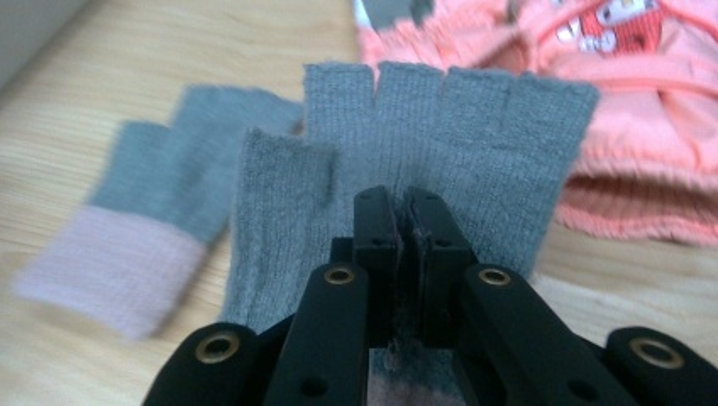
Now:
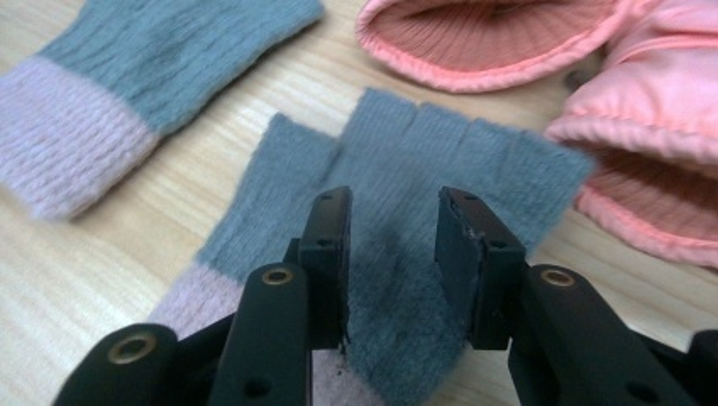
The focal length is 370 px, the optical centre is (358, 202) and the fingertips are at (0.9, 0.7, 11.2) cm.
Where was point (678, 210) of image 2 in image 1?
[615, 204]
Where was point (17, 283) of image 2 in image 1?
[119, 401]
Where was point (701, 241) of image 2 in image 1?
[639, 219]
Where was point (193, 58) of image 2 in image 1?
[216, 175]
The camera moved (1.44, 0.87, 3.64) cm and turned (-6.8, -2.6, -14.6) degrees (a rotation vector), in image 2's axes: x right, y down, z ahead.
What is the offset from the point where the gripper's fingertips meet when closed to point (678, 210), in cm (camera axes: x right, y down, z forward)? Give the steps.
Match in image 1: (615, 204)
Lens distortion: small
Without the rotation = (615, 204) rotated by (6.8, 2.6, 14.6) degrees = (636, 229)
Shift in x = 636 - 678 = -42 px
Pixels from centre = 636 - 358 = 278 px
Depth = (focal length * move right - pixels from centre * move ahead) / shift = (370 * 1.44 - 278 * 3.64) / (-42) = (532.8 - 1011.92) / (-42) = -479.12 / (-42) = 11.4 cm
Right of the camera: about 10.0 cm
Down from the camera: about 0.3 cm
Offset = (right, down, depth) - fingertips = (10.0, 0.3, 11.4) - (0.9, 0.7, 11.2) = (9.1, -0.4, 0.2) cm
Would the fingertips close on that exact spot? no
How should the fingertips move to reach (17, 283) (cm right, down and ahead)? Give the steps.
Match in image 1: (119, 401)
Lens distortion: small
Without the rotation = (119, 401) rotated by (6.8, 2.6, 14.6) degrees = (118, 285)
Shift in x = 118 - 17 = 101 px
Pixels from centre = 118 - 358 = -240 px
Depth = (focal length * move right - pixels from centre * move ahead) / shift = (370 * 1.44 - (-240) * 3.64) / 101 = (532.8 - (-873.6)) / 101 = 1406.4 / 101 = 13.9 cm
Right of the camera = (x - centre x) * depth / focal length = (17 - 358) * 13.9 / 370 = -12.8 cm
Down from the camera = (y - centre y) * depth / focal length = (283 - 202) * 13.9 / 370 = 3.0 cm
Offset = (right, down, depth) - fingertips = (-12.8, 3.0, 13.9) - (0.9, 0.7, 11.2) = (-13.7, 2.3, 2.7) cm
Would the fingertips close on that exact spot? no
